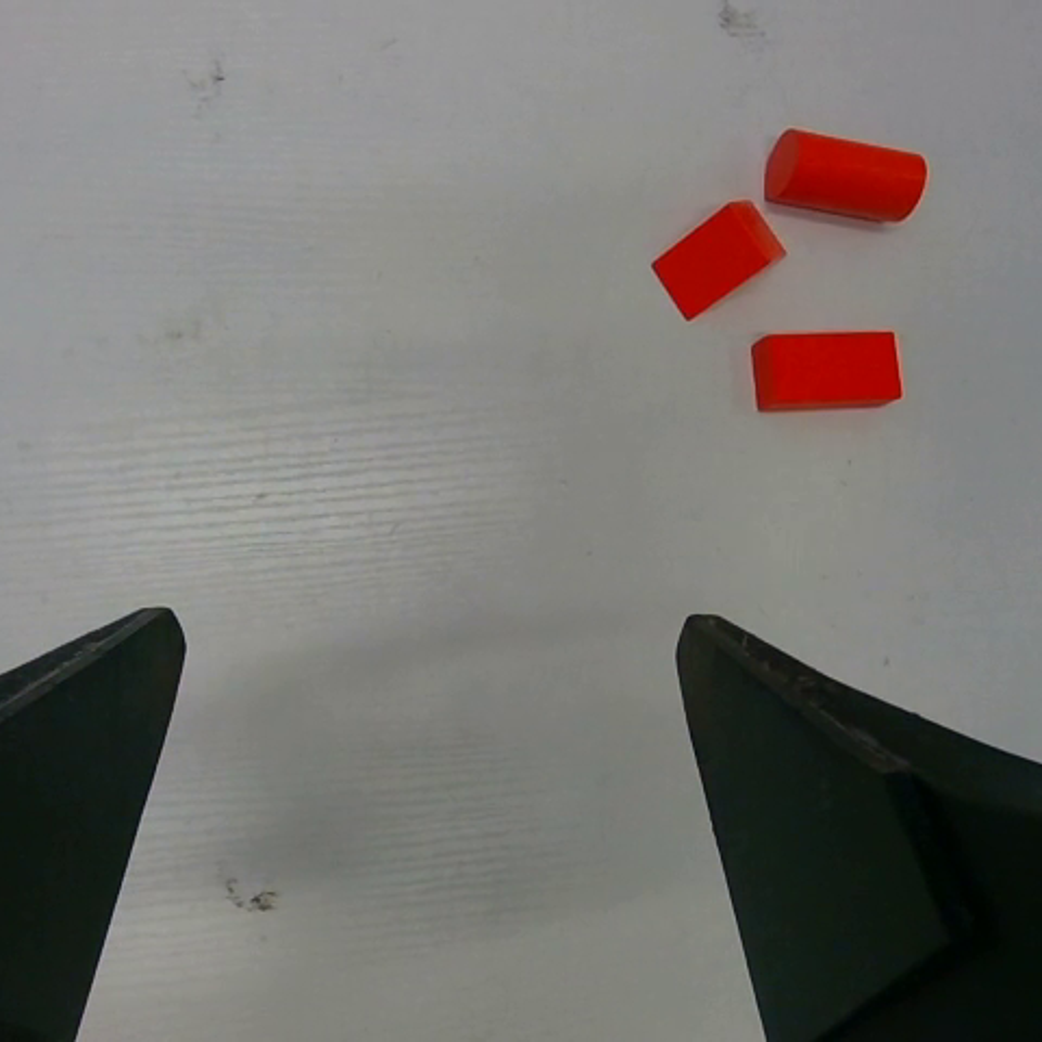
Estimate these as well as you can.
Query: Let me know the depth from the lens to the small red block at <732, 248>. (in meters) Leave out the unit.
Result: 0.294
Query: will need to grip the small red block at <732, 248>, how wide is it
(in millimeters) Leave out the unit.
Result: 24
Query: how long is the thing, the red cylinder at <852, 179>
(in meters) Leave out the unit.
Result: 0.054
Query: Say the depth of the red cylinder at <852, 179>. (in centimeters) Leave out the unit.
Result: 29.5
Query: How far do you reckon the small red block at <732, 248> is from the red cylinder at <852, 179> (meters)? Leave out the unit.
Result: 0.050
